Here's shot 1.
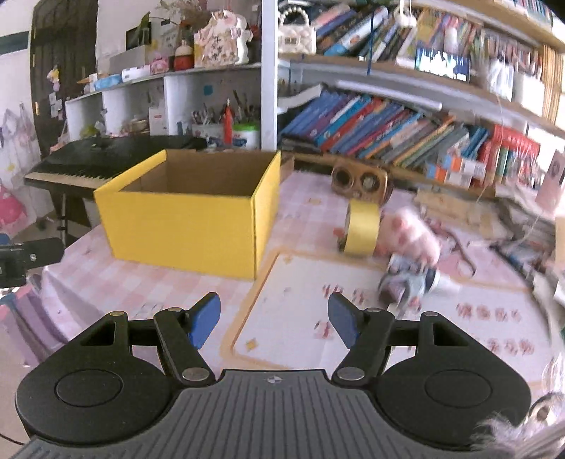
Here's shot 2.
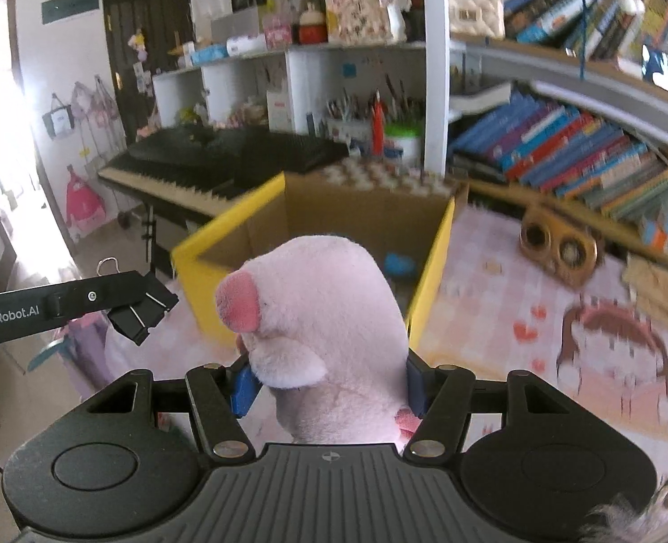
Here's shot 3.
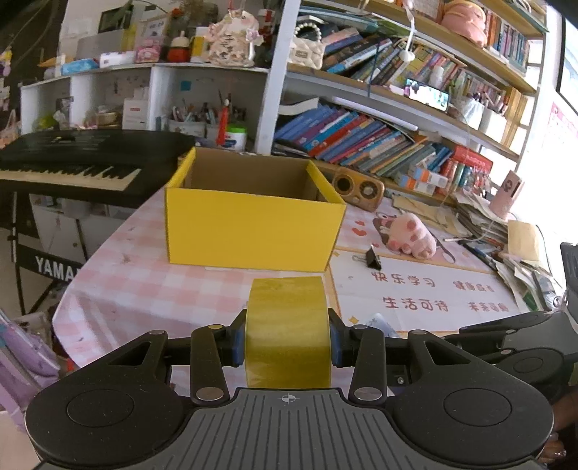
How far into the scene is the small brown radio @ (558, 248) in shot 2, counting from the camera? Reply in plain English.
Looks like 399 millimeters.
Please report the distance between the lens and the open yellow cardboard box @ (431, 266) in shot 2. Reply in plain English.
Somewhere near 278 millimeters.
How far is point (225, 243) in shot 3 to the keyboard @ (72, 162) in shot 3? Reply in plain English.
~626 millimeters
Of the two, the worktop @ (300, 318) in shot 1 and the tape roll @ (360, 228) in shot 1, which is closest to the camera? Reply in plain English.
I'd say the worktop.
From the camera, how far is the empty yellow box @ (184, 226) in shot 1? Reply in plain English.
309 millimeters.
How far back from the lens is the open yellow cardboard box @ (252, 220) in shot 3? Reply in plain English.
The depth is 341 millimeters.
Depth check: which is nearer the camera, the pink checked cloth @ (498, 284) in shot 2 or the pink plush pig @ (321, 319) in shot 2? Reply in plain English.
The pink plush pig is closer.
